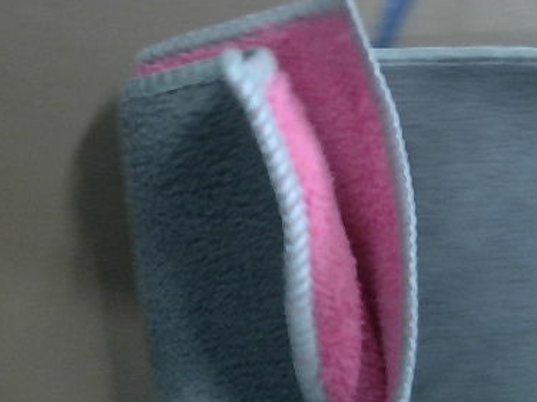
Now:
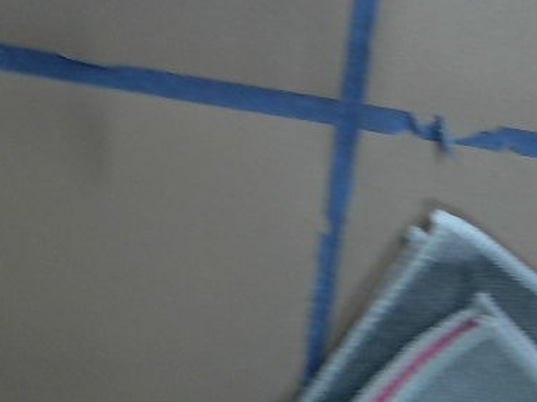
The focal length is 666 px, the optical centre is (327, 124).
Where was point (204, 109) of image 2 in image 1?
out of view
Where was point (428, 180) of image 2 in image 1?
out of view
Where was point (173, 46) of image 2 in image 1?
out of view
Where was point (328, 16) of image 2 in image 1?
out of view
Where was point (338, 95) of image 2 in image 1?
out of view
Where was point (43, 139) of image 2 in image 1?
out of view
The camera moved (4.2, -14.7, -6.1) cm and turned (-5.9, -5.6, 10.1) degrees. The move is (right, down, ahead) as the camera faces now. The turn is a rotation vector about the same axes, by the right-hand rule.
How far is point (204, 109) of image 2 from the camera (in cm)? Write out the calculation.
Same point in image 1: out of view, so can't triangulate
Depth by eye ≈ 25.9 cm
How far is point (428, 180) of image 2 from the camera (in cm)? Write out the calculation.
Same point in image 1: out of view, so can't triangulate
Depth by eye ≈ 26.5 cm
